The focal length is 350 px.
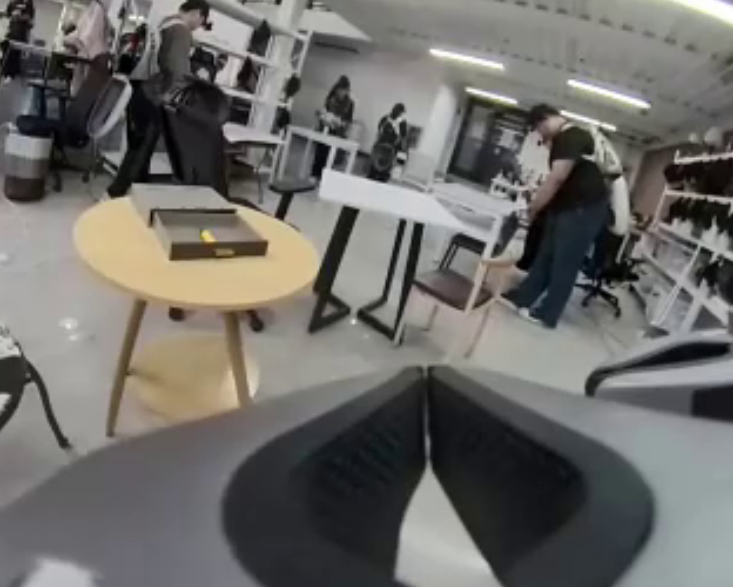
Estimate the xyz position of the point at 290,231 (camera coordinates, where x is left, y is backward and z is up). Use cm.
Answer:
(23.8, -108.2, 18.6)

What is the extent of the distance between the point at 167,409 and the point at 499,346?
1.886 metres

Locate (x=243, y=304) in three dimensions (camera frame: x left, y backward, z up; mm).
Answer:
(235, -682, -25)

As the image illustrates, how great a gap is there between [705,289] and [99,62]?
550.7 cm

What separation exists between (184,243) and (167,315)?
3.730 ft

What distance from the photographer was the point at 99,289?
1.636m

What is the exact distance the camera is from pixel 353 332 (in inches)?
79.13

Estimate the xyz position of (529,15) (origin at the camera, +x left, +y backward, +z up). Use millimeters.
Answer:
(-1826, -2895, 3091)

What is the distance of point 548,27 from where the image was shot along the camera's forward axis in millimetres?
3031

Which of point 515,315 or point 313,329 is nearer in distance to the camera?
point 313,329

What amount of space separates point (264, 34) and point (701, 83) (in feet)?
17.626

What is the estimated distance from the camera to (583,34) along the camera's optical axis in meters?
2.858

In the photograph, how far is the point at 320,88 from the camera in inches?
197.00

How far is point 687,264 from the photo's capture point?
259.1 cm

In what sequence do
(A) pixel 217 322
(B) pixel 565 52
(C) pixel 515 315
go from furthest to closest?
(B) pixel 565 52 → (C) pixel 515 315 → (A) pixel 217 322

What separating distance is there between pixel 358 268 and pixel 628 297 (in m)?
3.571

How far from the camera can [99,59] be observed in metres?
2.300

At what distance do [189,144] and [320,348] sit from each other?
1.118 m

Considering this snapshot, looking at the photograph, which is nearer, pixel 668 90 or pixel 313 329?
pixel 313 329

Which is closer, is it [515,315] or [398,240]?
[398,240]

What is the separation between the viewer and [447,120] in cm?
461.5

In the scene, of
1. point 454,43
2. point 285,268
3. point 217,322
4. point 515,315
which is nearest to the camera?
point 285,268

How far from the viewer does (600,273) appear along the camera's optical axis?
312.9cm
